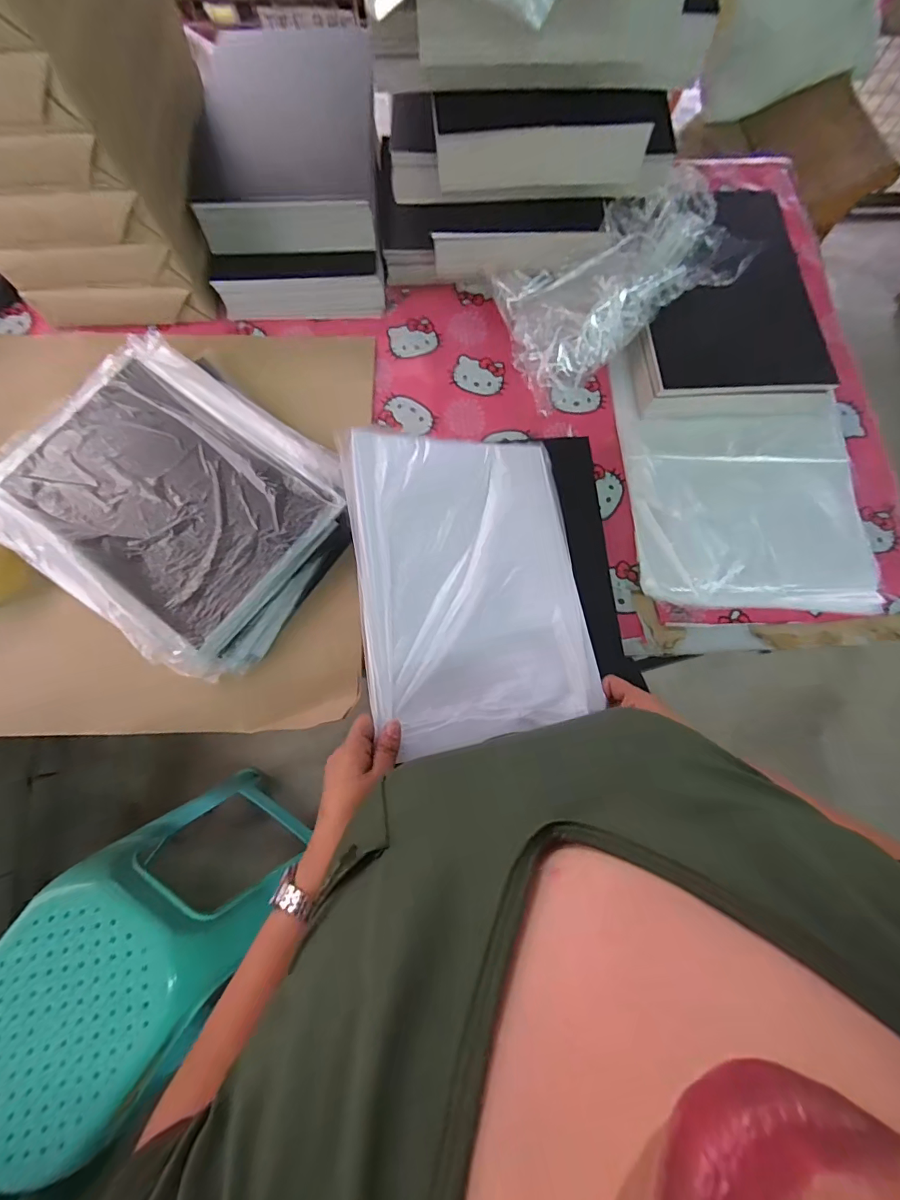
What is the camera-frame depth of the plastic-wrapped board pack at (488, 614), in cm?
50.5
